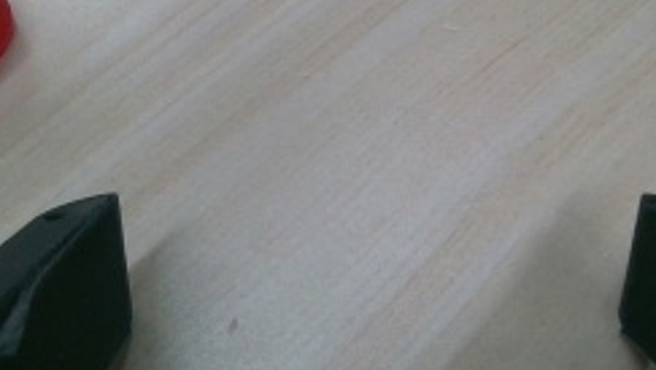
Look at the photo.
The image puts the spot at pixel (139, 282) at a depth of 11 cm.
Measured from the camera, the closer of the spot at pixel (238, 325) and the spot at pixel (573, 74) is the spot at pixel (238, 325).
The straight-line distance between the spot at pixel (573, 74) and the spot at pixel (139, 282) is 10 cm.
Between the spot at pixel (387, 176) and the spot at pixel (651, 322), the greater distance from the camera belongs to the spot at pixel (387, 176).
